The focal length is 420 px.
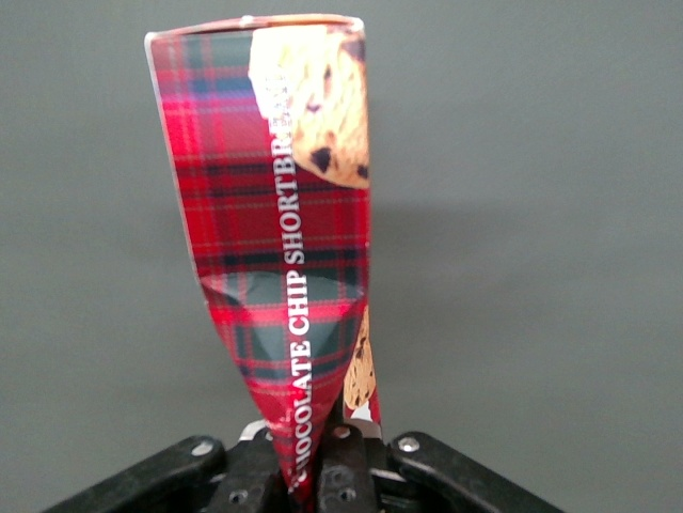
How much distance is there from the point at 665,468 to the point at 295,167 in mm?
357

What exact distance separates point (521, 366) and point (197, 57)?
25.5 centimetres

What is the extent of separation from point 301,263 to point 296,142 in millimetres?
27

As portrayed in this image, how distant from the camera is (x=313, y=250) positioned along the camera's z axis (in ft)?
0.315

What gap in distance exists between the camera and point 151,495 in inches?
3.63

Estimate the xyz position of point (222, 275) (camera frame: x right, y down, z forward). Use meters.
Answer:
(-0.029, 0.003, 0.097)

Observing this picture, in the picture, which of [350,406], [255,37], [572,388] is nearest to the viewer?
[255,37]

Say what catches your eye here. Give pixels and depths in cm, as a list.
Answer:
- red cookie box (284,246): 9.6 cm

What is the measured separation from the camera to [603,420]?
28.1cm

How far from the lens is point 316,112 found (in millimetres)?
86

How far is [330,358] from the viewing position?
101mm

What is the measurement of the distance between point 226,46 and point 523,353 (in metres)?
0.247

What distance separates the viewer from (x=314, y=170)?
9.0 centimetres

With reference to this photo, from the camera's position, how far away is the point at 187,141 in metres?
0.087

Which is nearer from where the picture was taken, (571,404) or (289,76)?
(289,76)

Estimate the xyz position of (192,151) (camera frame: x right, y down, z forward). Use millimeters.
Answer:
(-32, -24, 88)

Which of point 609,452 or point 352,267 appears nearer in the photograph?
point 352,267

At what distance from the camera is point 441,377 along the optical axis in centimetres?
26.4
